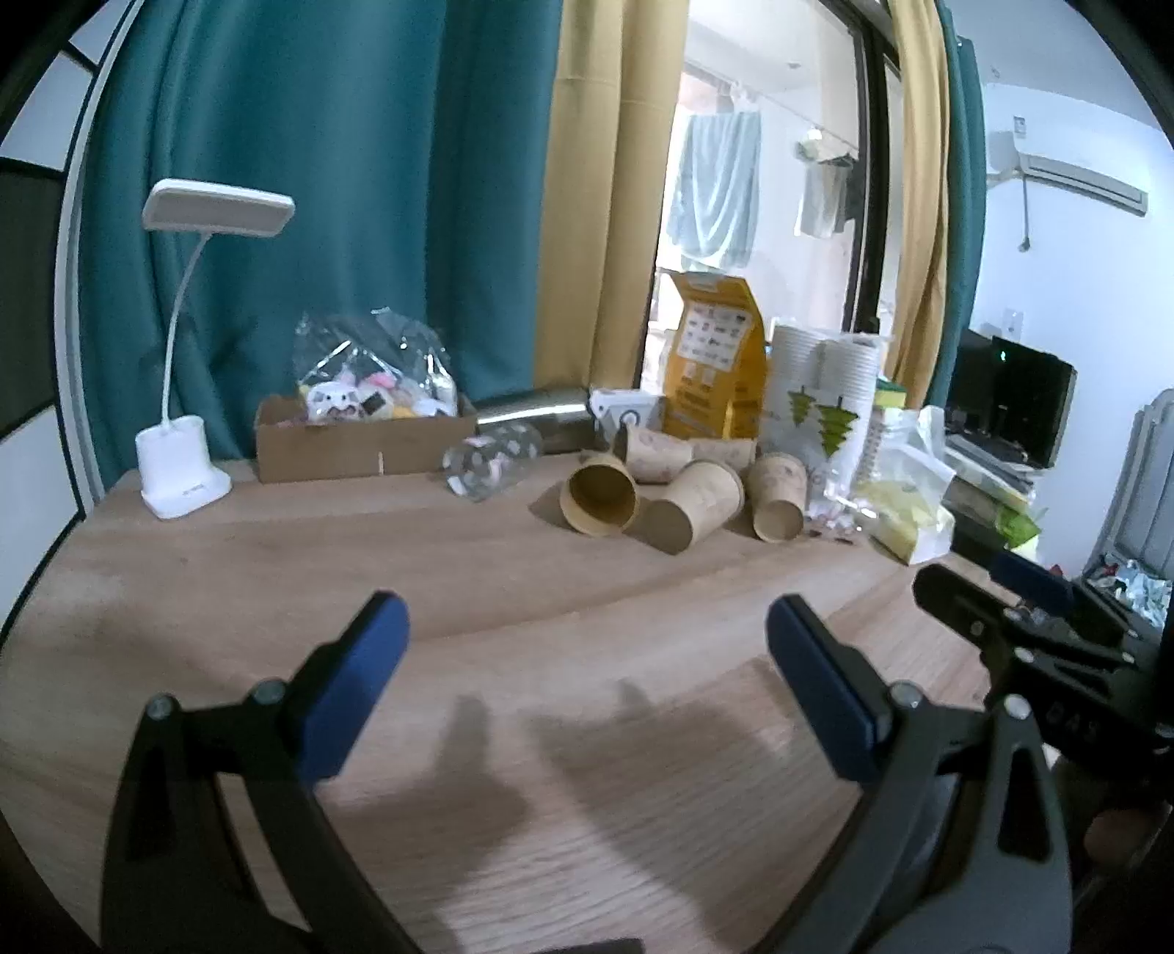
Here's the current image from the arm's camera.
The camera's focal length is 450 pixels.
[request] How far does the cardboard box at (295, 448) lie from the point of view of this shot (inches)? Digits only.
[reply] 16.1
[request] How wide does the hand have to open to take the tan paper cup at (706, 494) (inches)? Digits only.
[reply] 2.3
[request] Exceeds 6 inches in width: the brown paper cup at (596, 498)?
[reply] no
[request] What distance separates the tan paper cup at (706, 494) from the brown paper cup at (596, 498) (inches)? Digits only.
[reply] 4.3
